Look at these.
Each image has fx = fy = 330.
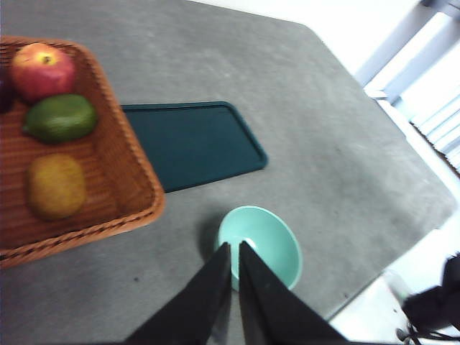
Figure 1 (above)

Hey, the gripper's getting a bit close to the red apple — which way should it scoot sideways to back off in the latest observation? Right
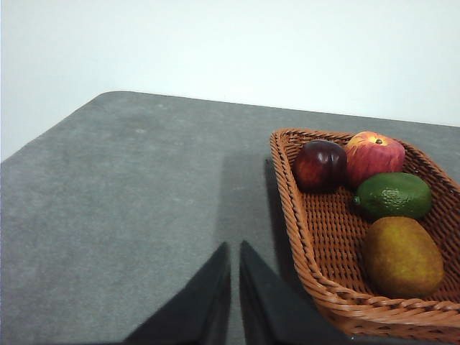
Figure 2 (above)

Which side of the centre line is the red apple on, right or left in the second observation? Right
